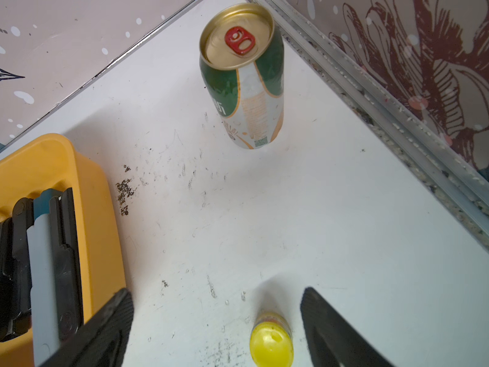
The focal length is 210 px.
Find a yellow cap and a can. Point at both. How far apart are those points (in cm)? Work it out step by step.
Yellow cap: pixel (272, 348), depth ~ 15.7 cm
Can: pixel (241, 42), depth ~ 14.3 cm
Offset across the image ~ 21.0 cm
Depth offset = 15.7 - 14.3 = 1.4 cm
Distance = sqrt(offset across the image**2 + depth offset**2) = sqrt(21.0**2 + 1.4**2) = 21.0 cm
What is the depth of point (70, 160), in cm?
21.9
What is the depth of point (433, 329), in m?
0.160
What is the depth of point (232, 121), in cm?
18.8
